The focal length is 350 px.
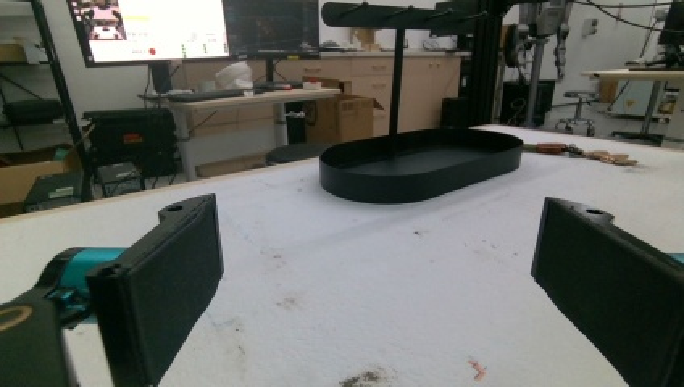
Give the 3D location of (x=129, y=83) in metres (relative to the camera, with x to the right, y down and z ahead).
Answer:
(-1.453, -0.759, 2.378)

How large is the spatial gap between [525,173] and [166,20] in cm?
164.7

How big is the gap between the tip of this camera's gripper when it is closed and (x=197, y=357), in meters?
0.129

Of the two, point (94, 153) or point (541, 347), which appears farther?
point (94, 153)

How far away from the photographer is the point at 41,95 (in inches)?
86.90

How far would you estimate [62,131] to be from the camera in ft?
7.431

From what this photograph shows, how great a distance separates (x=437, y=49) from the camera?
9.738 ft

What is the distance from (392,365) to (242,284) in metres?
0.117

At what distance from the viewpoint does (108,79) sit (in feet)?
7.607

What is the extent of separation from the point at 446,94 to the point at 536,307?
3.052 m

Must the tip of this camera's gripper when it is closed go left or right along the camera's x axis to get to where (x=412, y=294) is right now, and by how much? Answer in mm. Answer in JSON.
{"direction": "right", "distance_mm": 35}

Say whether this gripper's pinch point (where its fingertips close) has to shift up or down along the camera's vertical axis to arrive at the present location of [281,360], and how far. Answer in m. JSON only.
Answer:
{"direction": "down", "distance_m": 0.076}

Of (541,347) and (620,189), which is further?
(620,189)

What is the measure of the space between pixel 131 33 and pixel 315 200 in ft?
5.067

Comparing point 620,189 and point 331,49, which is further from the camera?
point 331,49

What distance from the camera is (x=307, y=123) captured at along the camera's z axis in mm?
2225

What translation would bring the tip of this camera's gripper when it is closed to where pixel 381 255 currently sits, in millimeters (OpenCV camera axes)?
(21, 41, 160)

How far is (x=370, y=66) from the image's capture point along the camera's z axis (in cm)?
255.2

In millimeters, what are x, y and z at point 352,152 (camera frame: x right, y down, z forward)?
(15, -62, 522)

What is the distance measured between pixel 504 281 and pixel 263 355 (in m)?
0.163

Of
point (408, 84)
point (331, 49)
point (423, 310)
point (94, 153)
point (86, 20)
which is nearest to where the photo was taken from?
point (423, 310)

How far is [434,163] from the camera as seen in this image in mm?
515

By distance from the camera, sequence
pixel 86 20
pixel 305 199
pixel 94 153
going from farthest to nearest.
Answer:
pixel 94 153 → pixel 86 20 → pixel 305 199

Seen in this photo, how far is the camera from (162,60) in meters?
1.573

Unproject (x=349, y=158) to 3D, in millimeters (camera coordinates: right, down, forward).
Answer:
(10, -52, 519)

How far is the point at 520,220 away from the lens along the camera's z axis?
0.339 meters

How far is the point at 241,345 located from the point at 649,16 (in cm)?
383.5
